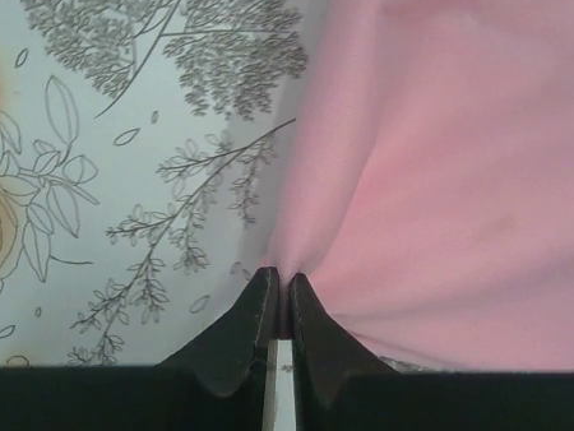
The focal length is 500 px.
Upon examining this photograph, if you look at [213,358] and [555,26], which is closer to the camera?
[213,358]

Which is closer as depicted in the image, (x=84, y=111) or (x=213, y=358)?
(x=213, y=358)

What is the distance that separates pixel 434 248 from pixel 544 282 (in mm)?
53

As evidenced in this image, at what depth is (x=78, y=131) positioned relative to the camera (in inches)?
6.16

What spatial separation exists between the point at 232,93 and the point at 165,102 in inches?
0.91

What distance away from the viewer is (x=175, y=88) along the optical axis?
0.542 ft

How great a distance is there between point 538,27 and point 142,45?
0.14 meters

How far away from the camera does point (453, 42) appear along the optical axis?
0.585 feet

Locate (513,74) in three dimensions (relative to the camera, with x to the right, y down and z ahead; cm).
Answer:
(8.4, -5.2, 18.6)

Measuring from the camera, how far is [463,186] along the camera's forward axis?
186 mm

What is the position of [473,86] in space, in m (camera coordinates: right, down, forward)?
(0.068, -0.047, 0.182)

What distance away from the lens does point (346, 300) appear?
0.586ft

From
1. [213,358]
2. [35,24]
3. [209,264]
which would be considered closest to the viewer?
[213,358]

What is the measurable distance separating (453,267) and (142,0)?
0.468 feet

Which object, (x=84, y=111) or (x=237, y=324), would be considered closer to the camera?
(x=237, y=324)

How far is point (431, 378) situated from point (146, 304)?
15.0cm

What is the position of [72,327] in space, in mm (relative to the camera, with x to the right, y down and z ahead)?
(-70, 37, 163)

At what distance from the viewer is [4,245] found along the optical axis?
0.15 m

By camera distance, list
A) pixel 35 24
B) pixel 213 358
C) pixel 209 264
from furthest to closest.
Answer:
1. pixel 209 264
2. pixel 35 24
3. pixel 213 358

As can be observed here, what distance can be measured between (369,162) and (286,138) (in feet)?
0.10

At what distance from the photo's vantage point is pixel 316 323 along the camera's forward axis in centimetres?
10.0

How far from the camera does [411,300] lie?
186 millimetres

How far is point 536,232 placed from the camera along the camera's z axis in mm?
195
